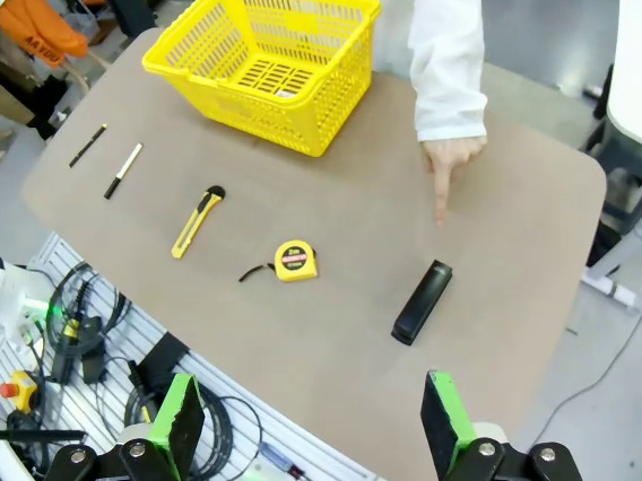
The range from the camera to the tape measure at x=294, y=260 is 60.1cm.
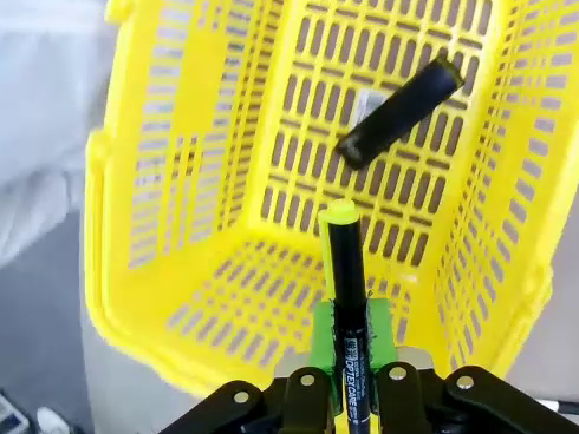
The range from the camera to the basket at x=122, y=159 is 24.8cm.
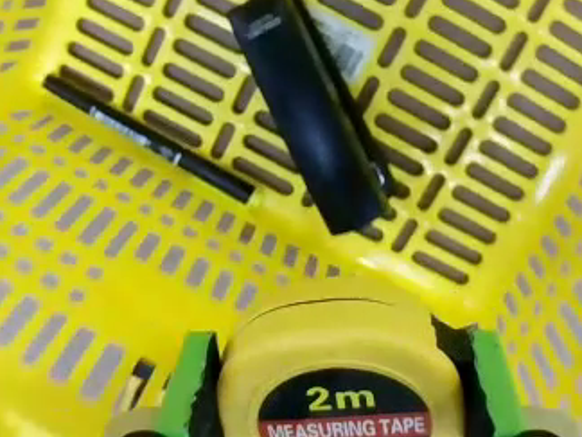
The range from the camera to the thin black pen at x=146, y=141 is 32.8cm.
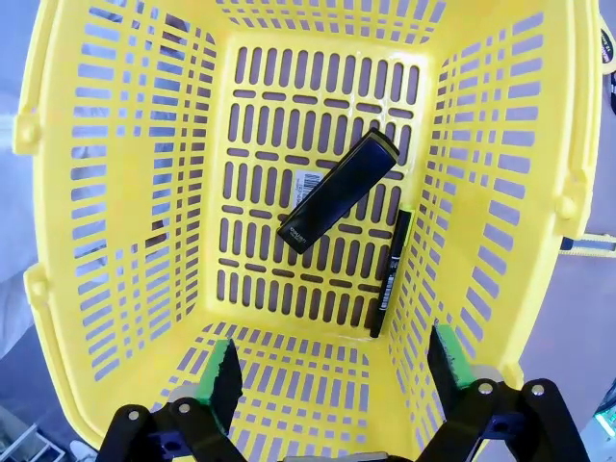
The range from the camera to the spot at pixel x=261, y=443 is 21.8cm.
